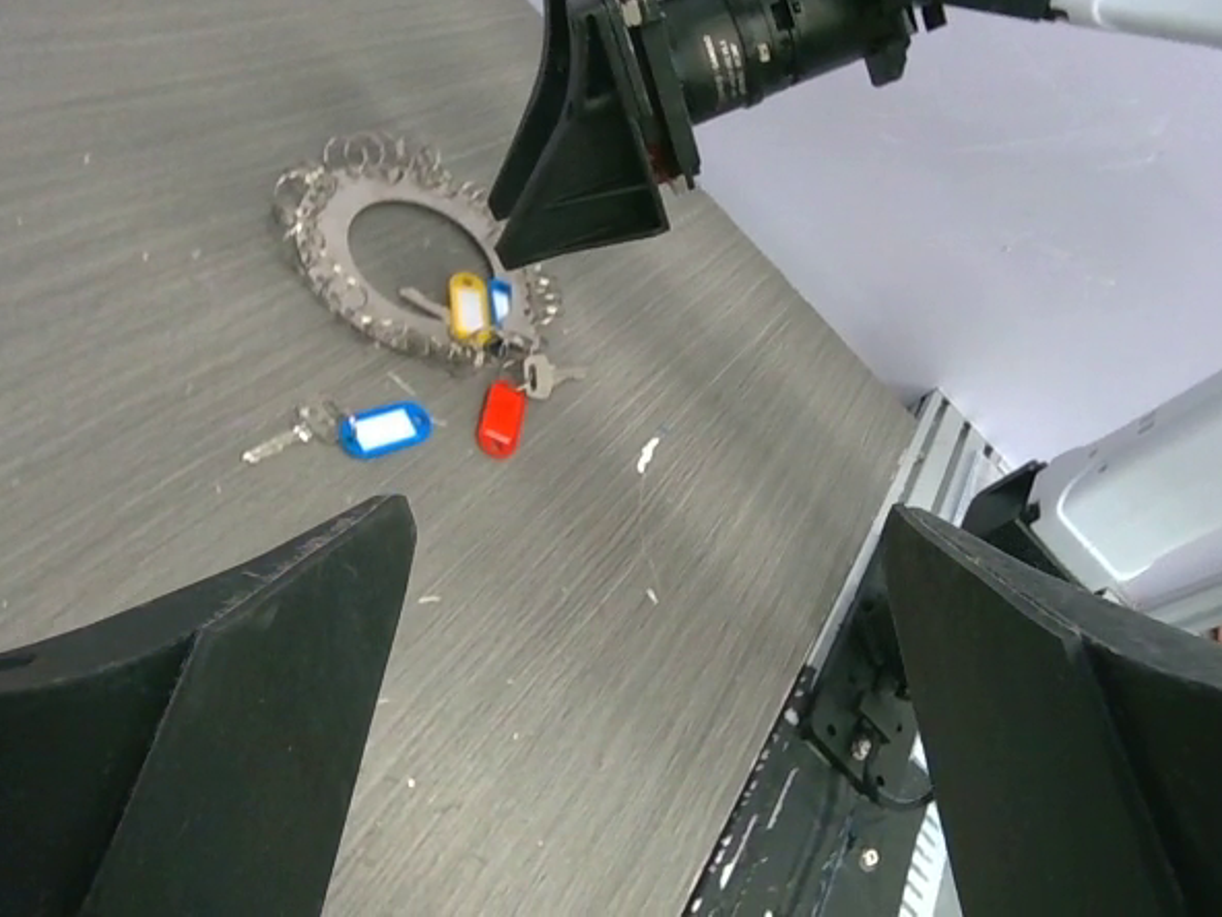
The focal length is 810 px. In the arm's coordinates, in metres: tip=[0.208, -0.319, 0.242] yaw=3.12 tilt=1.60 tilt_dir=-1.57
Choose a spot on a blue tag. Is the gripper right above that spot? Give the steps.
Blue tag: at (397, 426)
Spot straight below the gripper: (309, 810)
Offset right in the image ≈ -0.010 m (measured in the arm's xy plane; from this camera angle, the point appears right of the landing spot)
Offset up in the image ≈ 0.172 m
Image right, in the arm's axes = (cos(yaw), sin(yaw)) = (cos(3.12), sin(3.12)) = (-1.000, 0.022)
Image up, in the arm's axes = (-sin(yaw), cos(yaw)) = (-0.022, -1.000)
Move = offset right · image right + offset up · image up = -0.010 · (-1.000, 0.022) + 0.172 · (-0.022, -1.000) = (0.006, -0.172) m
Target = tip + move = (0.208, -0.319) + (0.006, -0.172) = (0.214, -0.491) m
Distance to move = √(0.006² + (-0.172)²) = 0.172 m
Lined up (within 0.02 m)? 0.172 ≥ 0.02, so no
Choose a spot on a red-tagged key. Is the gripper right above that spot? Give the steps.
Red-tagged key: at (506, 401)
Spot straight below the gripper: (309, 810)
Offset right in the image ≈ 0.041 m
Offset up in the image ≈ 0.211 m
Image right, in the arm's axes = (cos(yaw), sin(yaw)) = (cos(3.12), sin(3.12)) = (-1.000, 0.022)
Image up, in the arm's axes = (-sin(yaw), cos(yaw)) = (-0.022, -1.000)
Move = offset right · image right + offset up · image up = 0.041 · (-1.000, 0.022) + 0.211 · (-0.022, -1.000) = (-0.046, -0.210) m
Target = tip + move = (0.208, -0.319) + (-0.046, -0.210) = (0.162, -0.529) m
Distance to move = √((-0.046)² + (-0.210)²) = 0.215 m
Lined up (within 0.02 m)? 0.215 ≥ 0.02, so no
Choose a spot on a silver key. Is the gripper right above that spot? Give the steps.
Silver key: at (543, 374)
Spot straight below the gripper: (309, 810)
Offset right in the image ≈ 0.062 m
Offset up in the image ≈ 0.245 m
Image right, in the arm's axes = (cos(yaw), sin(yaw)) = (cos(3.12), sin(3.12)) = (-1.000, 0.022)
Image up, in the arm's axes = (-sin(yaw), cos(yaw)) = (-0.022, -1.000)
Move = offset right · image right + offset up · image up = 0.062 · (-1.000, 0.022) + 0.245 · (-0.022, -1.000) = (-0.067, -0.244) m
Target = tip + move = (0.208, -0.319) + (-0.067, -0.244) = (0.141, -0.563) m
Distance to move = √((-0.067)² + (-0.244)²) = 0.253 m
Lined up (within 0.02 m)? 0.253 ≥ 0.02, so no
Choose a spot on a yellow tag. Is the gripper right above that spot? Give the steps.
Yellow tag: at (471, 308)
Spot straight below the gripper: (309, 810)
Offset right in the image ≈ 0.009 m
Offset up in the image ≈ 0.259 m
Image right, in the arm's axes = (cos(yaw), sin(yaw)) = (cos(3.12), sin(3.12)) = (-1.000, 0.022)
Image up, in the arm's axes = (-sin(yaw), cos(yaw)) = (-0.022, -1.000)
Move = offset right · image right + offset up · image up = 0.009 · (-1.000, 0.022) + 0.259 · (-0.022, -1.000) = (-0.015, -0.259) m
Target = tip + move = (0.208, -0.319) + (-0.015, -0.259) = (0.193, -0.578) m
Distance to move = √((-0.015)² + (-0.259)²) = 0.259 m
Lined up (within 0.02 m)? 0.259 ≥ 0.02, so no
